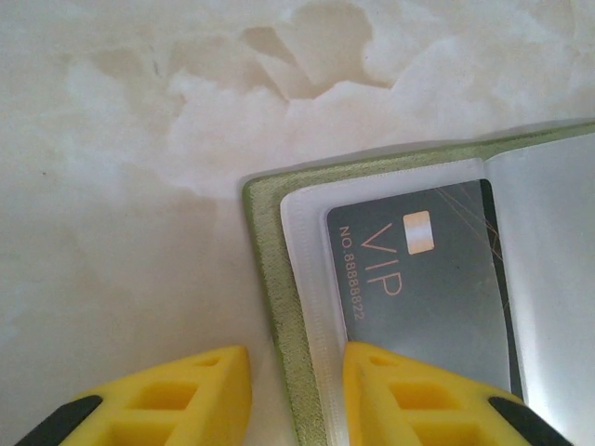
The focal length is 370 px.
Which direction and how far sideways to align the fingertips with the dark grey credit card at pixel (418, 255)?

right by 3.6 cm

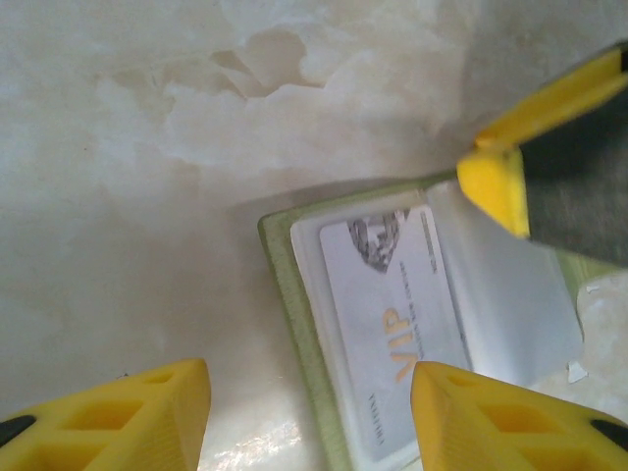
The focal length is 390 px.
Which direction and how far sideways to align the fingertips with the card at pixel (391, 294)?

right by 3.0 cm

